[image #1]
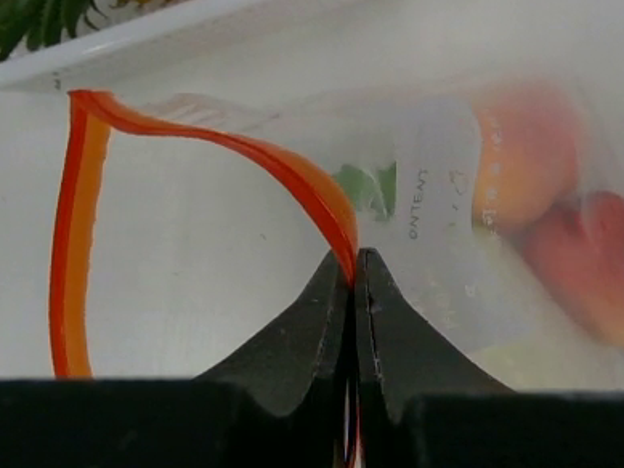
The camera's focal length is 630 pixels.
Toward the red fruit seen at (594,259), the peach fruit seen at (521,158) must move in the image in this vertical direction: down.
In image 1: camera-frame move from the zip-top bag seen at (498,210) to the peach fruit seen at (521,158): 1.5 cm right, 3.0 cm up and 0.5 cm forward
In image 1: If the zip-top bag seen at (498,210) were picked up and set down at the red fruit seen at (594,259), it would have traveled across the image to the right.
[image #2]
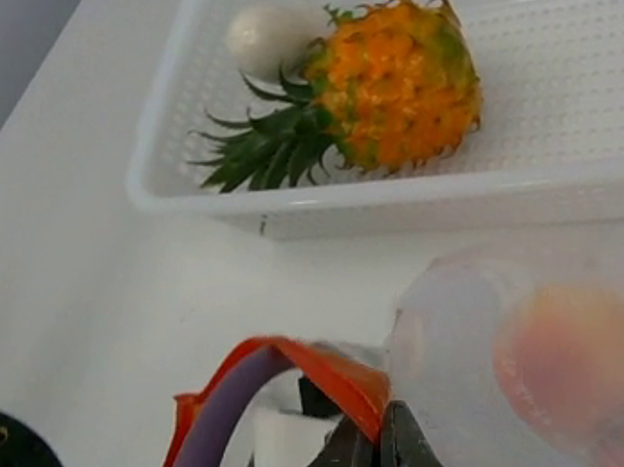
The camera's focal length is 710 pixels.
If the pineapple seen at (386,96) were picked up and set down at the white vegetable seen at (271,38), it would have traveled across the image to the left.
